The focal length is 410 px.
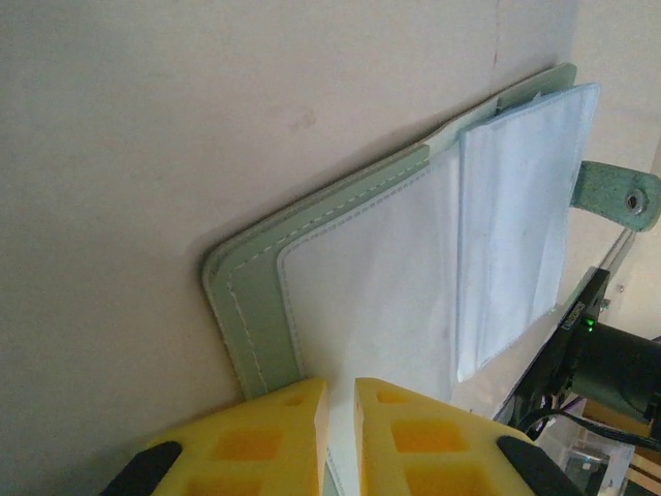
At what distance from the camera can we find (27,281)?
0.157 feet

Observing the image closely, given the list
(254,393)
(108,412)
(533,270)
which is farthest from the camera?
(533,270)

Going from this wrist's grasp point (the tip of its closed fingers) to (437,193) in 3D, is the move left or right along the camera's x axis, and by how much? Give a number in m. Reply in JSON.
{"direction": "right", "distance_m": 0.027}

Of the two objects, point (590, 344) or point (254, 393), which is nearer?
point (254, 393)

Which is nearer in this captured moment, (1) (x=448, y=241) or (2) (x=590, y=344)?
(1) (x=448, y=241)

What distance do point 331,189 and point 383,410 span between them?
0.140 ft

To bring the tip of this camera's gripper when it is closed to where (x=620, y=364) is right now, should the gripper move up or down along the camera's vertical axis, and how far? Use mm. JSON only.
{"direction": "down", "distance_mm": 52}

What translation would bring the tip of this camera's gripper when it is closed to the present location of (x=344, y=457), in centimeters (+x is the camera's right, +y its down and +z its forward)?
(0.2, 2.4, 2.0)

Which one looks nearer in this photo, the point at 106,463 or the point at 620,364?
the point at 106,463

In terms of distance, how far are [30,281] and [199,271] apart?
0.02 metres

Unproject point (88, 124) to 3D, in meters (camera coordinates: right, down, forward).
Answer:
(-0.029, -0.015, 0.048)

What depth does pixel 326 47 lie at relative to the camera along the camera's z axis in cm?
7.1

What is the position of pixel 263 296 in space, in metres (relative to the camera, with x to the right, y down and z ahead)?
(-0.012, 0.009, 0.075)

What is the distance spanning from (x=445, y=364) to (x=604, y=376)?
0.23 metres

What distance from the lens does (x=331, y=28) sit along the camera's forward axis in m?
0.07

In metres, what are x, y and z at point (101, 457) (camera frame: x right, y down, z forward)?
(-0.035, 0.032, 0.061)

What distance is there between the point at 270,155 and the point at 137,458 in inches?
2.00

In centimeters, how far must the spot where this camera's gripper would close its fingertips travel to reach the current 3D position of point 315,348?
1.4

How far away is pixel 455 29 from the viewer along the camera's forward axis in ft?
0.32

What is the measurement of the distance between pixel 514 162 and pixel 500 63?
0.03 meters

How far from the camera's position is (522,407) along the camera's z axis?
10.94 inches

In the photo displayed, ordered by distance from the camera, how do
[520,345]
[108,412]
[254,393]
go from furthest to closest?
[520,345]
[254,393]
[108,412]

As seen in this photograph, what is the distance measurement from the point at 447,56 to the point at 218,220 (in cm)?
7.1

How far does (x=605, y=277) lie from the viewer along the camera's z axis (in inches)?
14.99

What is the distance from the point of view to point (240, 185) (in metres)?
0.07

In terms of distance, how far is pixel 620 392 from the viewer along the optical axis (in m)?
0.29

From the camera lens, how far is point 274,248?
0.07 m
